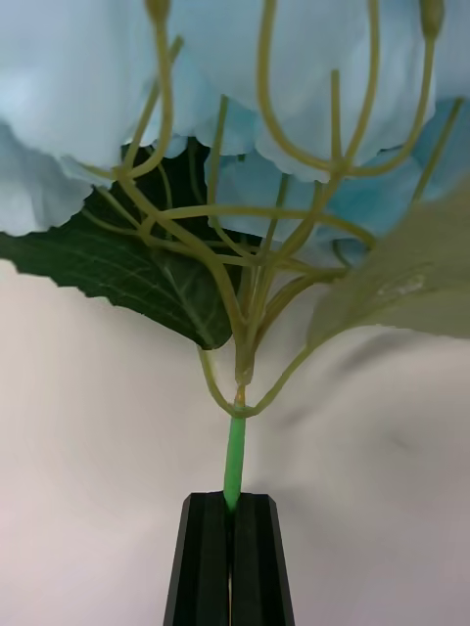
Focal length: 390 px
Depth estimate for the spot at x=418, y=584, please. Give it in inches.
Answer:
I'd say 4.6 in.
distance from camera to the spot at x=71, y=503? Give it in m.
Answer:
Somewhere near 0.125 m.
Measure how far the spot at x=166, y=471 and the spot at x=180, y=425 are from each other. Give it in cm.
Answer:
Approximately 1.5 cm.
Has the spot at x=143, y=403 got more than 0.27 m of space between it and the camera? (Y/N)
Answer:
N
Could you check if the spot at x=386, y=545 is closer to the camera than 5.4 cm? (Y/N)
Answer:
N
